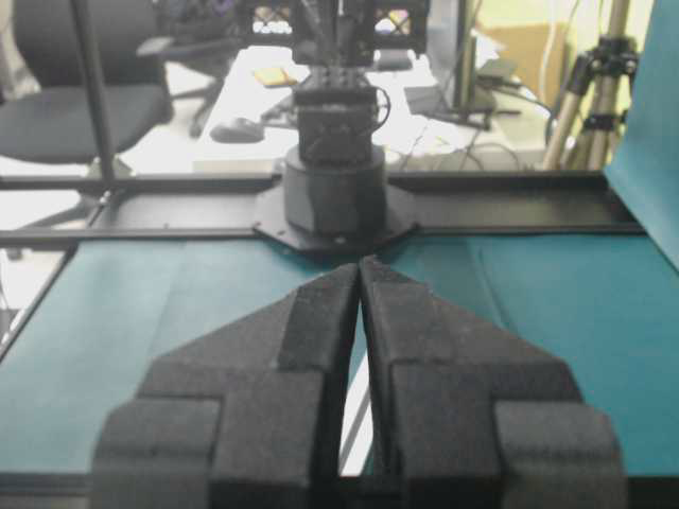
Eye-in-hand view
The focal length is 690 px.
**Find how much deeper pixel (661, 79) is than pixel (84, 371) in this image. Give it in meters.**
0.154 meters

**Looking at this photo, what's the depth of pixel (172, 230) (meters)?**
0.802 meters

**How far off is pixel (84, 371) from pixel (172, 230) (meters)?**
0.250 meters

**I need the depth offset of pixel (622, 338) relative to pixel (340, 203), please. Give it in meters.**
-0.099 meters

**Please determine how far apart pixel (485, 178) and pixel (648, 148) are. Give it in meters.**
0.202 meters

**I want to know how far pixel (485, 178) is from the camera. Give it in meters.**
0.917 meters

